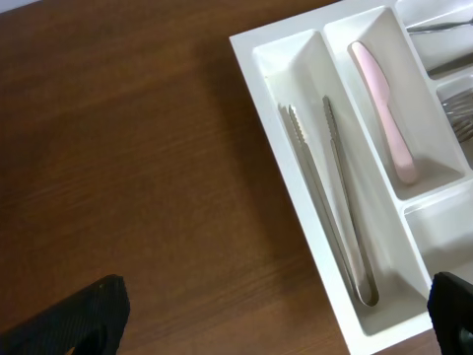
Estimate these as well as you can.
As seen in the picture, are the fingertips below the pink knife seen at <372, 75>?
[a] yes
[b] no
a

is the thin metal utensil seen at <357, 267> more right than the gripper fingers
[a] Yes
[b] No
a

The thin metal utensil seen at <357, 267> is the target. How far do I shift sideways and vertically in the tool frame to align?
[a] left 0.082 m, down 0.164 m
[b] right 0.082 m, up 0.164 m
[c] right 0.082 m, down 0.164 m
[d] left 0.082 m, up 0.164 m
c

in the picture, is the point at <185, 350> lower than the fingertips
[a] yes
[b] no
a

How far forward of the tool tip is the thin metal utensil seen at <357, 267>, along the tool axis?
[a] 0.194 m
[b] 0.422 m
a

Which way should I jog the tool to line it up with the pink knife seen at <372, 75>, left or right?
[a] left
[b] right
b

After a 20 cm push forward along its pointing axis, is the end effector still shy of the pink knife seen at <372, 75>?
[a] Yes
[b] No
a

